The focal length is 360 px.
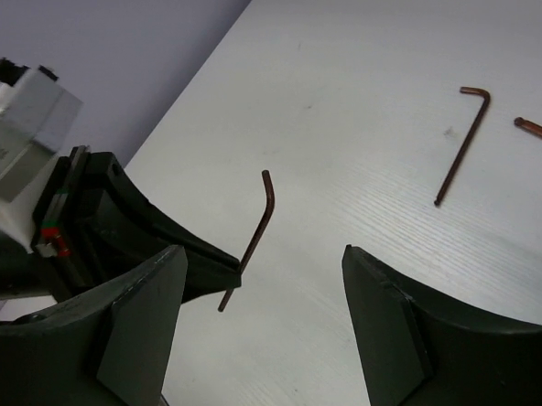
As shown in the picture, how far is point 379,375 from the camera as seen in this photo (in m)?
0.101

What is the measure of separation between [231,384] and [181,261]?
1.006ft

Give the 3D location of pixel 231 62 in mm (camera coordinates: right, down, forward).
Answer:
(-72, -254, 648)

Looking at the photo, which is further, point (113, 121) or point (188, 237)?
point (113, 121)

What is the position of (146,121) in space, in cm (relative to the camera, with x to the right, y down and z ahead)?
(-24.2, -15.9, 69.1)

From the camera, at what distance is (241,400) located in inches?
14.96

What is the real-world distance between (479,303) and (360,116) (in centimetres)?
25.6

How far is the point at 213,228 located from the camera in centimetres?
50.1

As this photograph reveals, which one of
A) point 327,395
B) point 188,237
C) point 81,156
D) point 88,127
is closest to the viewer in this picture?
point 81,156

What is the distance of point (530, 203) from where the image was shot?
13.06 inches

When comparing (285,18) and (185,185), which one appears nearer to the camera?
(185,185)

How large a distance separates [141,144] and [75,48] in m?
0.200

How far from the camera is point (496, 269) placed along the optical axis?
32.2cm

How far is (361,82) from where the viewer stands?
0.486m

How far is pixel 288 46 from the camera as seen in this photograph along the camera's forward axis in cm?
59.0

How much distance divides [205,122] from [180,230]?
41.3 cm

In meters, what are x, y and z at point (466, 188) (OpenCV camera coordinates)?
(0.196, -0.014, 0.364)

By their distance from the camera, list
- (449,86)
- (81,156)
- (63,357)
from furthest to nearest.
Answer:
1. (449,86)
2. (81,156)
3. (63,357)

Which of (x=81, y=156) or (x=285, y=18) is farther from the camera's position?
(x=285, y=18)

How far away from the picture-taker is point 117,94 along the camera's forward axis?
2.076ft

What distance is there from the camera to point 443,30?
0.458m

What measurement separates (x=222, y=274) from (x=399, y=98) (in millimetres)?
331

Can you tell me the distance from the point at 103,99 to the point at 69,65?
7.5cm
